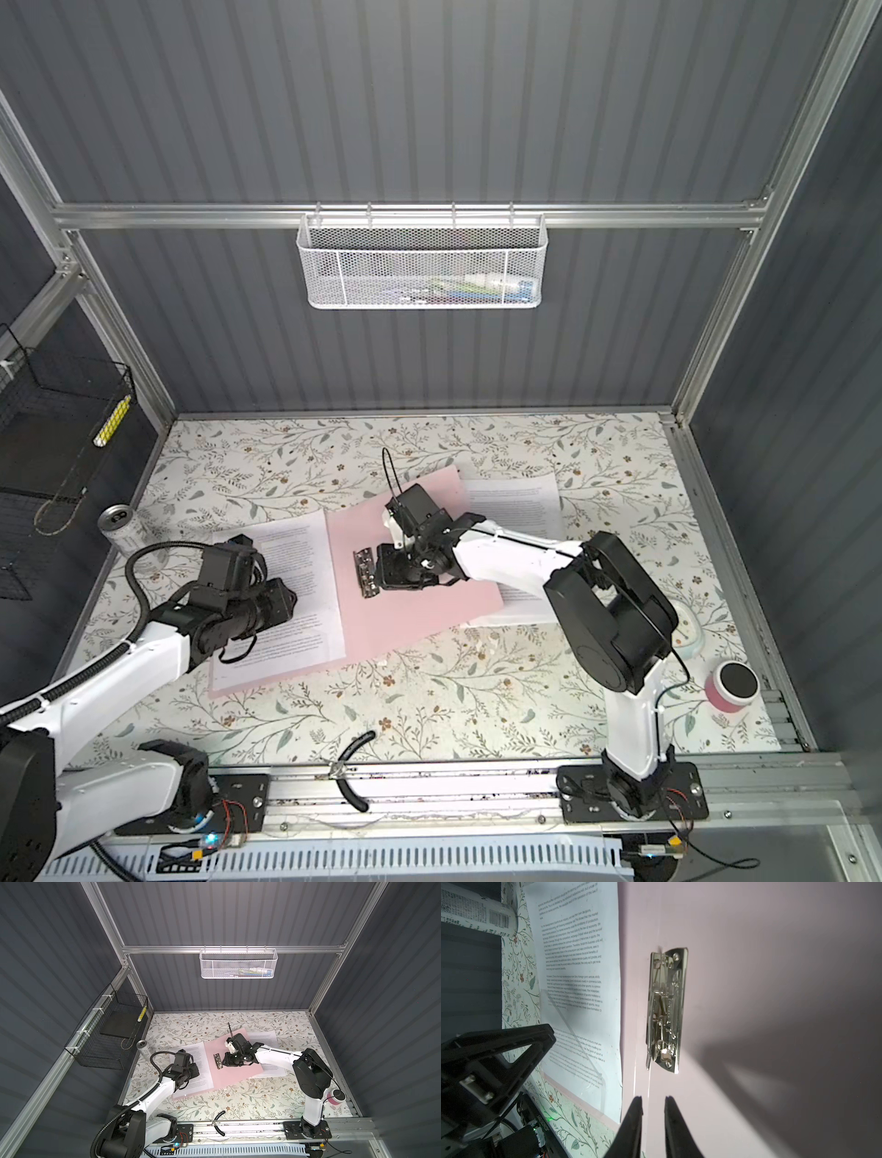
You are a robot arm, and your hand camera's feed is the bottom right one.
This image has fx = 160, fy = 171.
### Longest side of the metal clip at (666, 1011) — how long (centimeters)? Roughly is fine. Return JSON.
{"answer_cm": 10}

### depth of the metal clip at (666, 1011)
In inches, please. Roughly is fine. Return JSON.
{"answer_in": 5}

